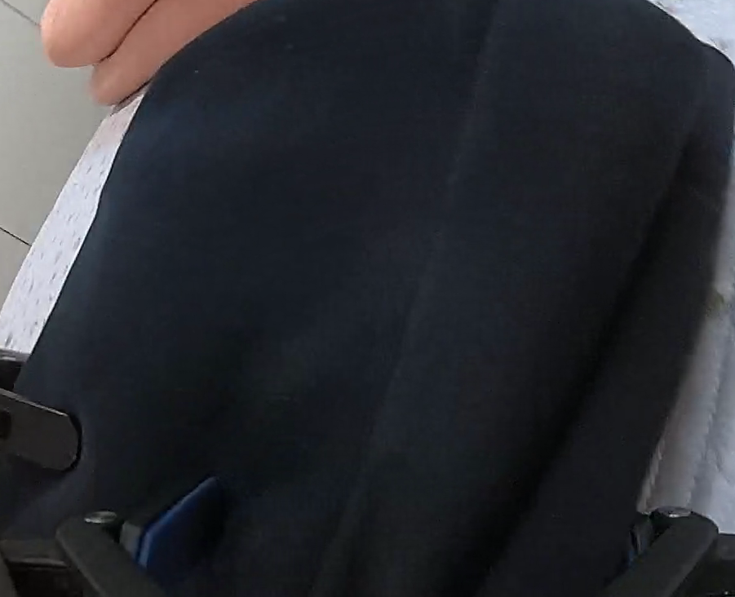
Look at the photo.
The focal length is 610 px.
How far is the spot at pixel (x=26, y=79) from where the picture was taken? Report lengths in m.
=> The depth is 1.206 m.
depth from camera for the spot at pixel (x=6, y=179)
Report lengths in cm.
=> About 119.4 cm from the camera.
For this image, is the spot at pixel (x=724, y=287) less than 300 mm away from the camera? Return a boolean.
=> true
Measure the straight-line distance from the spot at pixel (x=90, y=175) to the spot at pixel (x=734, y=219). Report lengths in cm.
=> About 68.8 cm apart.
